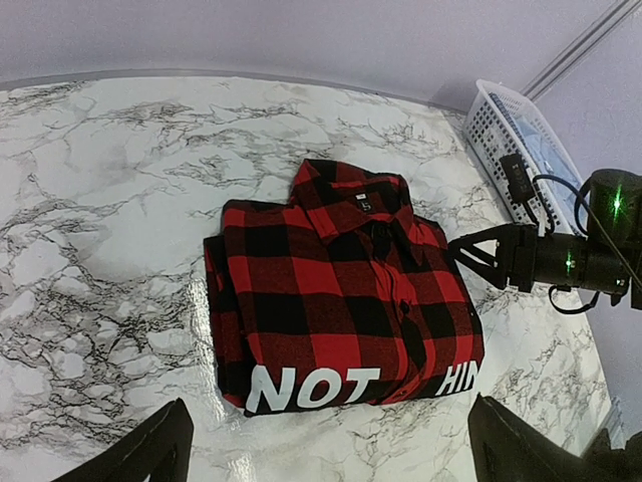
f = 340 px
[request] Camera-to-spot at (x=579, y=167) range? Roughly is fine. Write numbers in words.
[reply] Five hundred ninety-five millimetres.
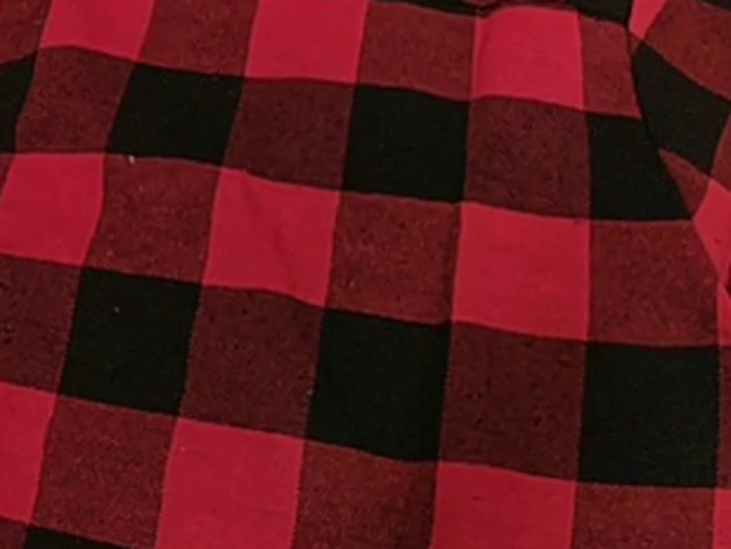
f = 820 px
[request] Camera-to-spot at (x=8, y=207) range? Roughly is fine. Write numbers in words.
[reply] Two hundred fifty-six millimetres.
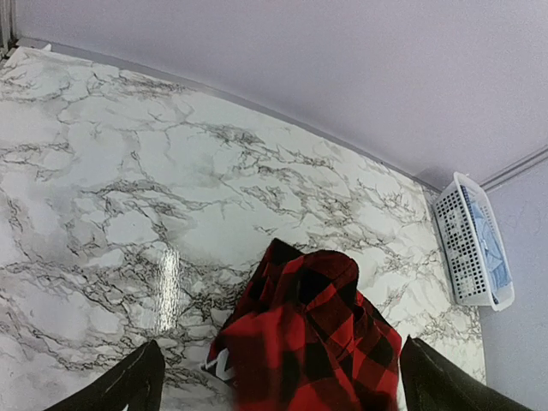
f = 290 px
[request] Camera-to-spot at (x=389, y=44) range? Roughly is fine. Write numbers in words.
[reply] Three hundred seventy-four millimetres.
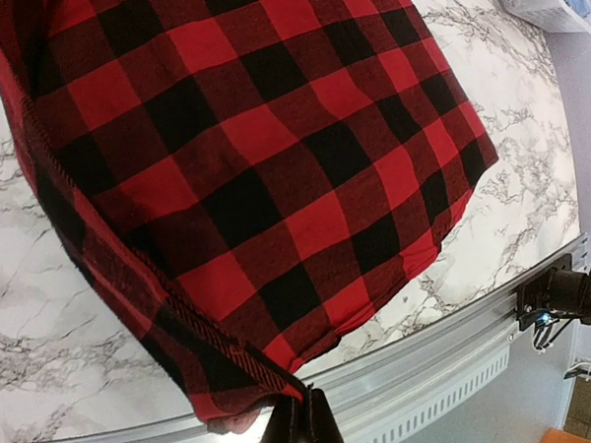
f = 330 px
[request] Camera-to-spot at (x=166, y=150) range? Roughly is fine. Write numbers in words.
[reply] One hundred ninety-eight millimetres.
